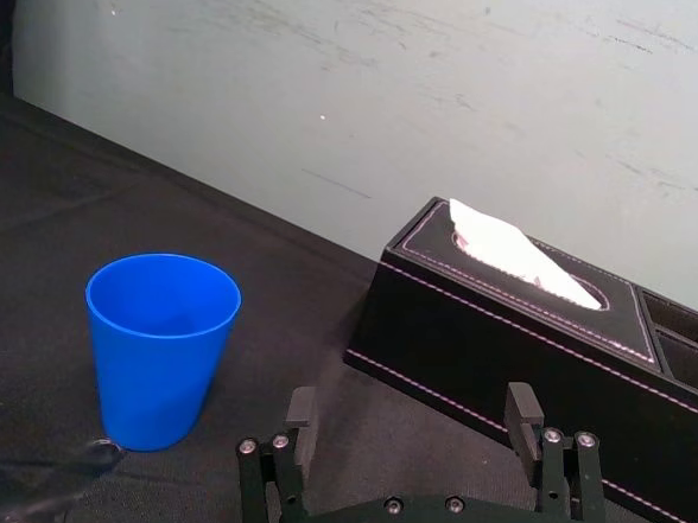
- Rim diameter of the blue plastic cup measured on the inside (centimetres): 6.0
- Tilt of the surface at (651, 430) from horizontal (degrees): 89
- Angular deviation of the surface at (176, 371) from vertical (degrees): 6
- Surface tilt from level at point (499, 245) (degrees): 39
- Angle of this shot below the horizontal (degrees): 30
